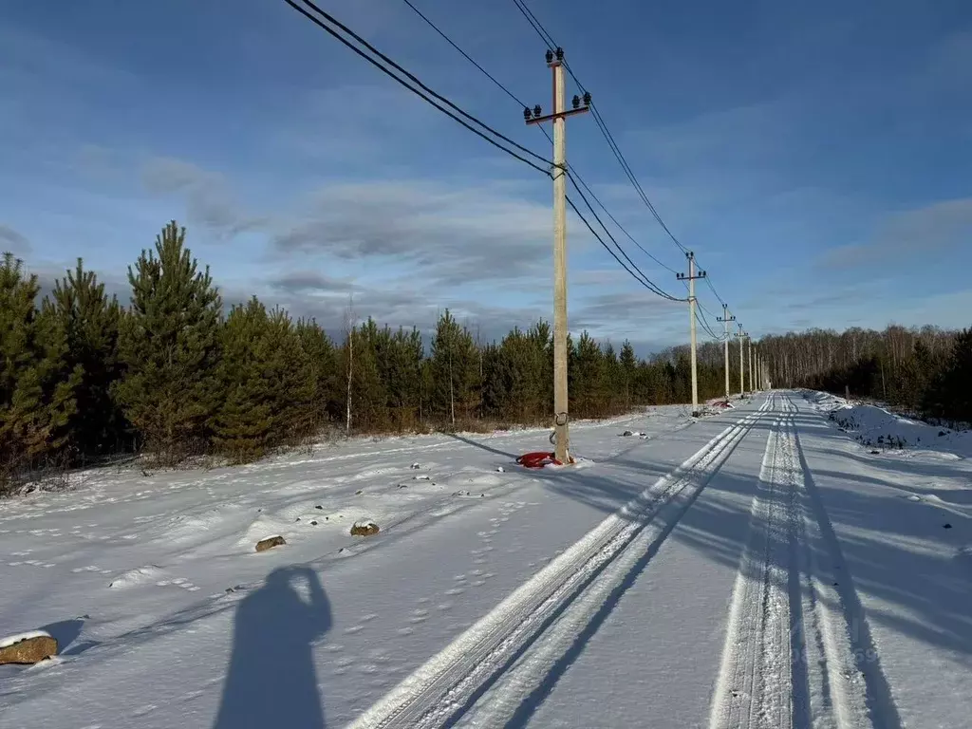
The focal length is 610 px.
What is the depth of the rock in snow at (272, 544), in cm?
731.6
